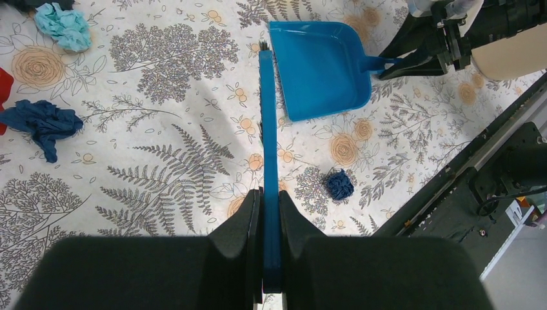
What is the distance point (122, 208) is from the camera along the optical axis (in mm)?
258

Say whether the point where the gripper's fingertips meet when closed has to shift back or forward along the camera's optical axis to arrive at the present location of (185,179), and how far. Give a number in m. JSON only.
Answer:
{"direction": "forward", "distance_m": 0.131}

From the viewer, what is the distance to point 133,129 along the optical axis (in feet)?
0.89

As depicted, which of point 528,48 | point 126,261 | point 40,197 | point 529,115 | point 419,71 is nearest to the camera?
point 126,261

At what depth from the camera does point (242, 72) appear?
1.048ft

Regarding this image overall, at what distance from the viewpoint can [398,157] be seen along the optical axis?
0.38 m

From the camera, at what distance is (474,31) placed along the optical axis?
270mm

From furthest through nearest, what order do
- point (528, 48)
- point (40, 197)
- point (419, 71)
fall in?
point (528, 48) → point (419, 71) → point (40, 197)

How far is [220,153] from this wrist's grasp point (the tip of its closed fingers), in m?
0.16

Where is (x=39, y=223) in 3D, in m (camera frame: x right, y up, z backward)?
(-0.202, -0.056, -0.235)

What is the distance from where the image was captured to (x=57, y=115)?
239mm

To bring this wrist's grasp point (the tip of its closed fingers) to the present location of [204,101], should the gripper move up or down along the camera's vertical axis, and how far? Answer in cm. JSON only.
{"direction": "up", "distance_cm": 7.9}

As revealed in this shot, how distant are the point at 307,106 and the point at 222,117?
0.10 meters

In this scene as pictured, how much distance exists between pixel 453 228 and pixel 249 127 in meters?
0.32

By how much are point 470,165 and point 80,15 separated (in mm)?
537

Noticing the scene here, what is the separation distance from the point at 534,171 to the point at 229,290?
51.6 cm

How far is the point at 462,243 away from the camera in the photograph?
391 mm

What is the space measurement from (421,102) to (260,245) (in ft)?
1.33

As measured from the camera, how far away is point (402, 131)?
15.25 inches

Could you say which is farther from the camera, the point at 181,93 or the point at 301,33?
the point at 301,33

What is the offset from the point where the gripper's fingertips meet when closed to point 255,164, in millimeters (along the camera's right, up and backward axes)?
(-20, 12, -159)

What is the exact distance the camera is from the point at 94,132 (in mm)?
259

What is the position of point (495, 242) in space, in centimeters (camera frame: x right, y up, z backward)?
(33.1, -12.6, -41.0)

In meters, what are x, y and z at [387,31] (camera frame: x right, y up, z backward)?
(0.166, 0.186, -0.407)

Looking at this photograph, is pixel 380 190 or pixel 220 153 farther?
pixel 380 190

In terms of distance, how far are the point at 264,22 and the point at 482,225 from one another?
422 mm

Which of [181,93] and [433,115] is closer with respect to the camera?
[181,93]
